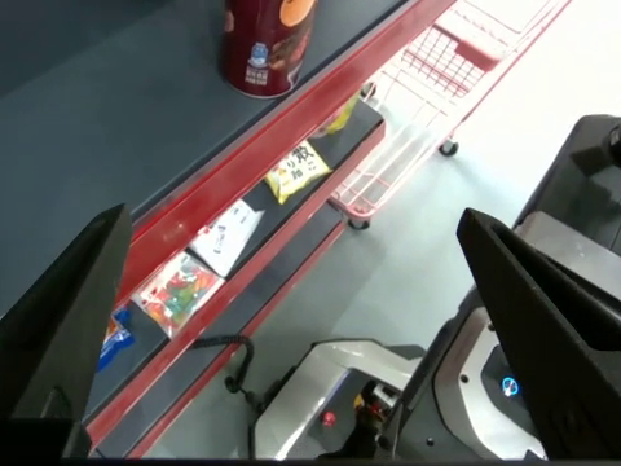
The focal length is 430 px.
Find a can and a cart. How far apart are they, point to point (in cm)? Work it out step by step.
Can: at (268, 31), depth ≈ 29.8 cm
Cart: at (440, 77), depth ≈ 83.7 cm
Difference across the image ≈ 38.4 cm
Depth difference = 83.7 − 29.8 = 53.9 cm
Distance = √(difference across the image² + depth difference²) = √(38.4² + 53.9²) = 66.2 cm
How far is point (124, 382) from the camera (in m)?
0.615
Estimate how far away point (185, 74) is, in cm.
34.2
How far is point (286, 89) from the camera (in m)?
0.345
